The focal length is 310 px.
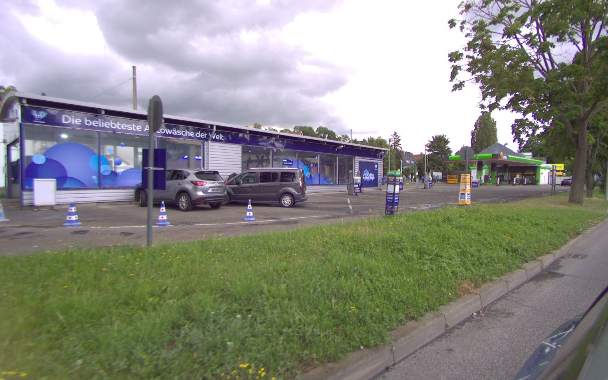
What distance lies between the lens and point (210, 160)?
1727 cm

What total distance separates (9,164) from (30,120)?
558 cm

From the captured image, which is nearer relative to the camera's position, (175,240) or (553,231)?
(175,240)

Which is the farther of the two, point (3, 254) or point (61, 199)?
point (61, 199)

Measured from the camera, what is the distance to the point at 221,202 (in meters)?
13.3

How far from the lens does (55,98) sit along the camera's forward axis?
38.7 feet

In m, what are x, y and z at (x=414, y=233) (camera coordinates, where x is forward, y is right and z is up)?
(6.62, 2.41, -0.95)

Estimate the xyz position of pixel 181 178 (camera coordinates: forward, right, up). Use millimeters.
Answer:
(12308, -4637, 296)

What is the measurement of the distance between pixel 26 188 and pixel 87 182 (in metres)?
1.98

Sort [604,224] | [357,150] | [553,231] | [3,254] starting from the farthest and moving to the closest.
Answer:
[357,150]
[604,224]
[553,231]
[3,254]

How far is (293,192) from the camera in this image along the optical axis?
1453 centimetres

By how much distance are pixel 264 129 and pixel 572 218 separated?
1504 centimetres

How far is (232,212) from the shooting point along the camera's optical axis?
1183 centimetres

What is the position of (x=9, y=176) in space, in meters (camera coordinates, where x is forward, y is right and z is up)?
(15.41, -14.22, 0.46)

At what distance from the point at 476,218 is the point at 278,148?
603 inches

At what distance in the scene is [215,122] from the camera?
16.8 m

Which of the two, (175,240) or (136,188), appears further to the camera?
(136,188)

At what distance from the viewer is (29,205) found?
39.1 ft

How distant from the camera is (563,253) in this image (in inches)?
274

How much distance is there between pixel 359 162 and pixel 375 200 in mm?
9972

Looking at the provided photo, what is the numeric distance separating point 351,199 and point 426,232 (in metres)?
12.8

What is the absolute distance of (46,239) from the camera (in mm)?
6670

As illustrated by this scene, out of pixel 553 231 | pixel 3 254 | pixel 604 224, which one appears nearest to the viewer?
pixel 3 254
